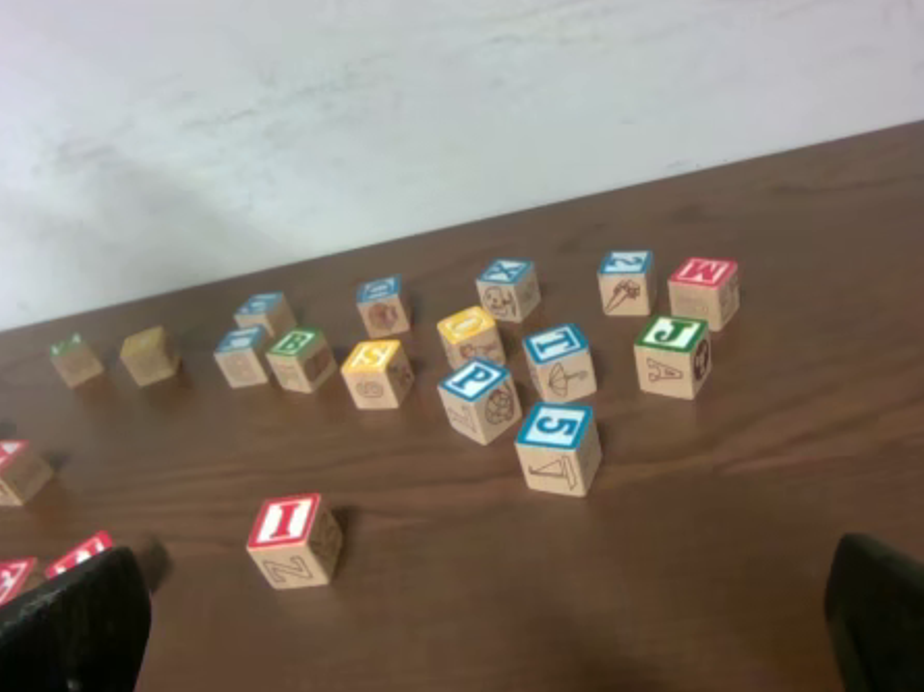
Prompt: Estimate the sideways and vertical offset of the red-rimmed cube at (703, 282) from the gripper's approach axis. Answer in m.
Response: 0.127 meters right, 0.045 meters down

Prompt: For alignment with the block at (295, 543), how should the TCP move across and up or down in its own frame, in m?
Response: 0.079 meters left, 0.122 meters down

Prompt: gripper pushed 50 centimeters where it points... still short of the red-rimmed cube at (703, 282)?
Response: No

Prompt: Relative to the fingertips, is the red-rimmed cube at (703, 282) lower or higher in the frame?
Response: Higher

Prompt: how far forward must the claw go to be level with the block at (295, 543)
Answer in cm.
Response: 16.0 centimeters

